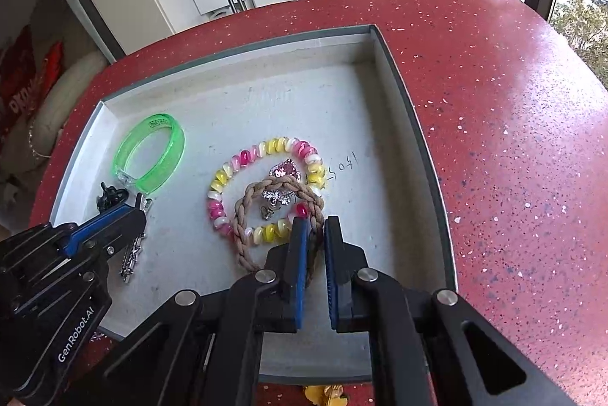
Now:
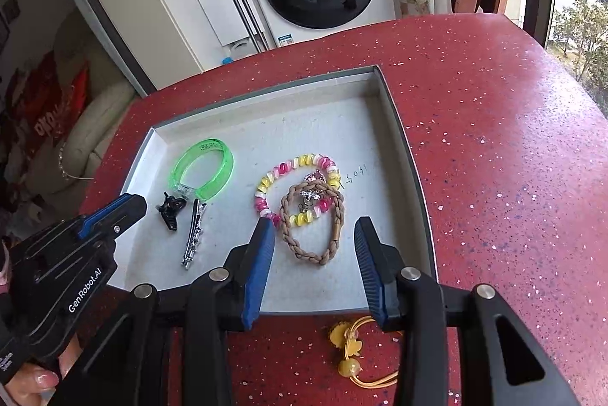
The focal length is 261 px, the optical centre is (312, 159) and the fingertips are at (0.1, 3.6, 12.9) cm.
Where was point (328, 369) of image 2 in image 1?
out of view
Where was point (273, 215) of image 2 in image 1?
[228, 226]
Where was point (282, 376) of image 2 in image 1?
out of view
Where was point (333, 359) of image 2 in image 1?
out of view
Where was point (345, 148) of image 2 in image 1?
[328, 131]
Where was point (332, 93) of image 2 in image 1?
[315, 58]
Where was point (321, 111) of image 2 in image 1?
[299, 80]
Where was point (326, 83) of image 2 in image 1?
[308, 44]
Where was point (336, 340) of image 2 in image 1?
[313, 397]
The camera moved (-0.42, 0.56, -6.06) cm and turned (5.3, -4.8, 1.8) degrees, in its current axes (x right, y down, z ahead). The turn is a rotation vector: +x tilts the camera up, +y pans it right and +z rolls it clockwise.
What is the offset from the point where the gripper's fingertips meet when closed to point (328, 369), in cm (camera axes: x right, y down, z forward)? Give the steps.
Same point in image 1: out of view, so can't triangulate
Depth by eye: about 12.7 cm
Right of the camera: about 1.1 cm
Down from the camera: about 13.4 cm
Offset = (right, down, depth) - fingertips = (1.1, 13.4, 12.7) - (0.1, 3.6, 12.9) = (1.0, 9.8, -0.2) cm
If I closed now, would that point be between the fingertips? no
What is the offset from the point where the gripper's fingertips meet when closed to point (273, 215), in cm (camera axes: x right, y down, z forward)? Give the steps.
Same point in image 1: (228, 226)
Lens distortion: small
Corrected for the turn = (228, 226) rotated by (-5.3, 4.8, -1.8) degrees = (252, 253)
Parallax in y = 253 - 215 = 38 px
Pixels from centre = 253 - 159 = 94 px
Depth = (focal length * move down - pixels from centre * move ahead) / parallax = (261 * 0.56 - 94 * (-6.06)) / 38 = (146.16 - (-569.64)) / 38 = 715.8 / 38 = 18.8 cm
Right of the camera = (x - centre x) * depth / focal length = (273 - 312) * 18.8 / 261 = -2.8 cm
Down from the camera = (y - centre y) * depth / focal length = (215 - 159) * 18.8 / 261 = 4.0 cm
Offset = (right, down, depth) - fingertips = (-2.8, 4.0, 18.8) - (0.1, 3.6, 12.9) = (-2.9, 0.4, 5.9) cm
If I closed now, would that point be between the fingertips? no
